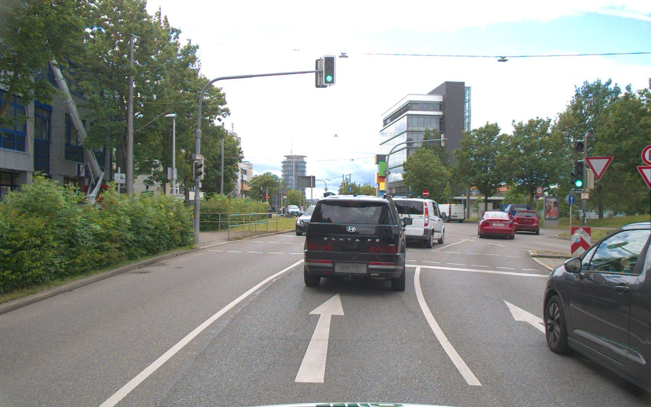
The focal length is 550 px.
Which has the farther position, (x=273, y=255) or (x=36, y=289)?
(x=273, y=255)

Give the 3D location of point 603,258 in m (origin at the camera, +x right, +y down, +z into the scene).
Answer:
(2.62, 0.54, 5.26)

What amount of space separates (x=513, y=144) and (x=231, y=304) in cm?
4645

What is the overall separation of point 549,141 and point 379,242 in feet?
147

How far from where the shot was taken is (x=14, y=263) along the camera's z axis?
8947mm

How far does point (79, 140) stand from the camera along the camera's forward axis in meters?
32.4

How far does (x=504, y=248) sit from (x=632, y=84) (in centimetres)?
2166

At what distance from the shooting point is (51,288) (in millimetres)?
9855

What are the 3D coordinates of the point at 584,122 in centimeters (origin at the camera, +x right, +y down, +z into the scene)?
(2489, -724, 5382)

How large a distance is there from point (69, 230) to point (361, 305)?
19.9 feet

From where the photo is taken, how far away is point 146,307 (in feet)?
27.5

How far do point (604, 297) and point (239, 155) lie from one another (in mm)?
67823

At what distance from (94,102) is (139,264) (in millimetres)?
24055

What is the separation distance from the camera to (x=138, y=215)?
46.5ft

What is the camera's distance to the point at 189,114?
38276 mm

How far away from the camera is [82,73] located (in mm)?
31889

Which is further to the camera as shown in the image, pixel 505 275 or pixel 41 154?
pixel 41 154

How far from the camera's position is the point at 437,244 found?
77.6 ft

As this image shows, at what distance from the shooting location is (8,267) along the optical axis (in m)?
9.00

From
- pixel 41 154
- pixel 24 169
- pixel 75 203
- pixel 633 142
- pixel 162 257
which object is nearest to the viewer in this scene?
pixel 75 203

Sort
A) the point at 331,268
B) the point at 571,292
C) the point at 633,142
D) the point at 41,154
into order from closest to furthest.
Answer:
1. the point at 571,292
2. the point at 331,268
3. the point at 41,154
4. the point at 633,142

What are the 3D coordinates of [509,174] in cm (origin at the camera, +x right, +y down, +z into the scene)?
(1668, -226, 5117)

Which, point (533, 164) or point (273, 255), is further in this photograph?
point (533, 164)
